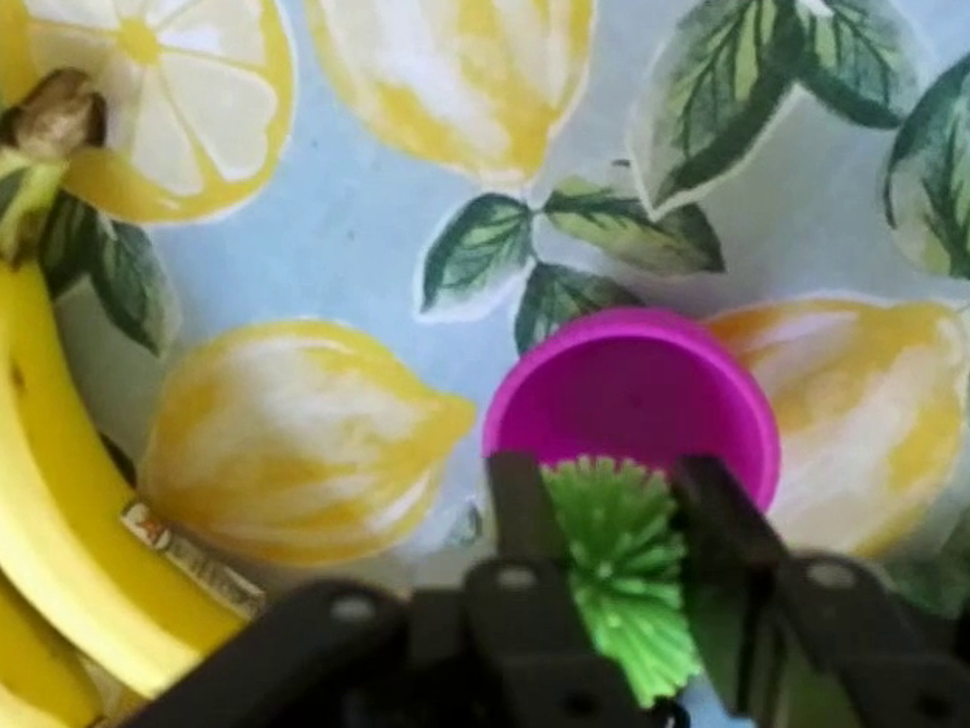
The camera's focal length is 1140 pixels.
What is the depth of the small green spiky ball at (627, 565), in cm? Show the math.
Physical span ≈ 3.6 cm
Edge pixels: (601, 459), (661, 698)
Span in the image = √((661 - 601)² + (698 - 459)²) = 246 px
Distance from the camera = focal length × physical span / span in the image = 1140 × 3.6 / 246 = 16.7 cm
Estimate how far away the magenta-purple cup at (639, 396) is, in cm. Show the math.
Physical span ≈ 5.5 cm
Edge pixels: (509, 370), (774, 424)
Span in the image = √((774 - 509)² + (424 - 370)²) = 270 px
Distance from the camera = focal length × physical span / span in the image = 1140 × 5.5 / 270 = 23.2 cm
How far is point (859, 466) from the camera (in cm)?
25.8
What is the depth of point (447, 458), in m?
0.282
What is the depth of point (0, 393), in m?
0.270
